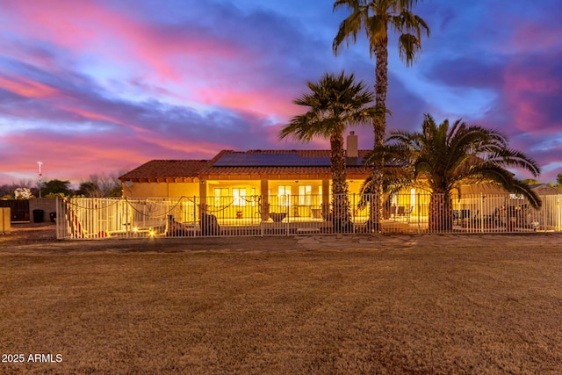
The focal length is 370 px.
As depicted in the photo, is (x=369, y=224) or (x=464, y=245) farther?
(x=369, y=224)

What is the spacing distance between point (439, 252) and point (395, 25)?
10.6 m

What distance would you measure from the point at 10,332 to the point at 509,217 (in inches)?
645

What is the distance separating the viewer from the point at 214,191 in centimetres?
2472

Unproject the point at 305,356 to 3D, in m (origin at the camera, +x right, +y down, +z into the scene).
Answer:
(0.23, 1.62, 3.52)

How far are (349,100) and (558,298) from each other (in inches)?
449

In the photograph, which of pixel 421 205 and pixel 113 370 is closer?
pixel 113 370

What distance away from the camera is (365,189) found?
644 inches

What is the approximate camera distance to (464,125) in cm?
1477

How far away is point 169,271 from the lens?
305 inches

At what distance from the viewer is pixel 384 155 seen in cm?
1499

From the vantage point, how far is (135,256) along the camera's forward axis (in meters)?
9.87

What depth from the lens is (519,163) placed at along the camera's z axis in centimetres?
1425

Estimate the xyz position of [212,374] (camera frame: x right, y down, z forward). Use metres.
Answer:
(-0.60, 1.63, 3.20)

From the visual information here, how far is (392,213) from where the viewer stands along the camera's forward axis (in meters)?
20.4

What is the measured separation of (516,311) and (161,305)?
484cm

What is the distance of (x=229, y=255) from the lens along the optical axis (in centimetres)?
992

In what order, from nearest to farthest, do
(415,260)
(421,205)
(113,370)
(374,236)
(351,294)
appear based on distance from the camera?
1. (113,370)
2. (351,294)
3. (415,260)
4. (374,236)
5. (421,205)

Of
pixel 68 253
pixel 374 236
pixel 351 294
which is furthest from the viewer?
pixel 374 236

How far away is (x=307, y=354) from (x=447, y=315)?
7.13ft

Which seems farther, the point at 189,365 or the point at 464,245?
the point at 464,245

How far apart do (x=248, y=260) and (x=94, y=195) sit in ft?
126

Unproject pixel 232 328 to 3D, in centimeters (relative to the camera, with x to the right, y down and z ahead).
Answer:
(-57, 165, 431)
